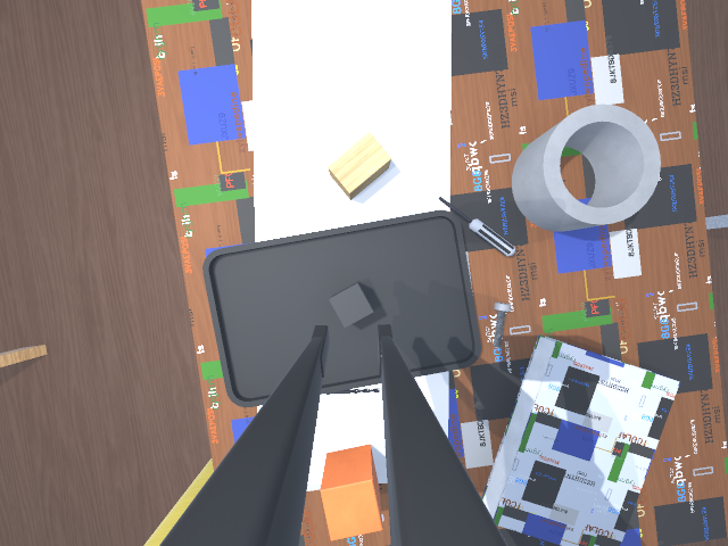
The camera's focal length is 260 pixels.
### distance the cube at (350, 304) and the tray at (313, 266)
[m] A rough figure will do.
0.06

### What's the z-distance of the block at (360, 165) from the camera (m)? A rough figure will do.
0.25

### Please tell me the depth of the tray at (313, 266) as seen from the camera. [m] A rough figure will do.
0.27

### Please report the distance between the lens and the spot at pixel (97, 214). [m] A rough figure will do.
1.13

### Tell me if the cube at (350, 304) is nearer to the camera than 0.4m. Yes or no?
Yes

### Range to the screwdriver at (486, 232) (m)? A rough figure will do.
0.27

### Determine whether the spot at pixel (282, 30) is positioned at a distance of less than 0.2m from the camera. Yes or no?
No

### the depth at the bolt at (499, 322) (m)? A rough figure will do.
0.27

